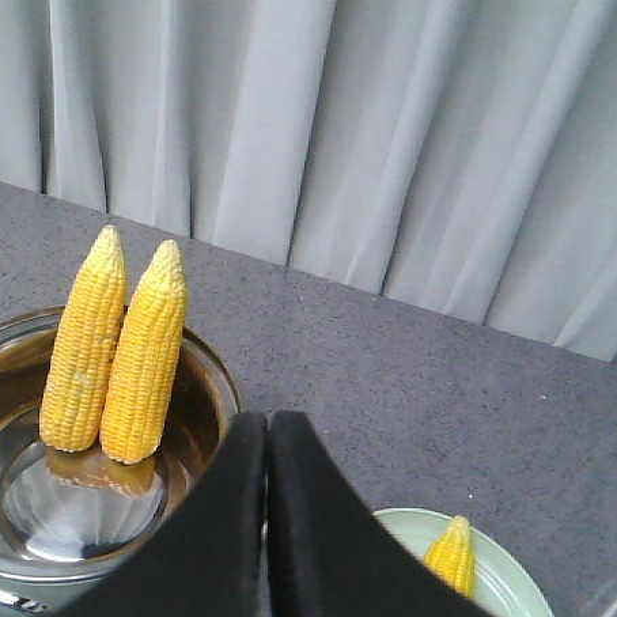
Does the left side of the frame lie nearer to the corn than the right side does?
yes
Would the NumPy slice img[:, img.shape[1] // 2:] include the corn?
no
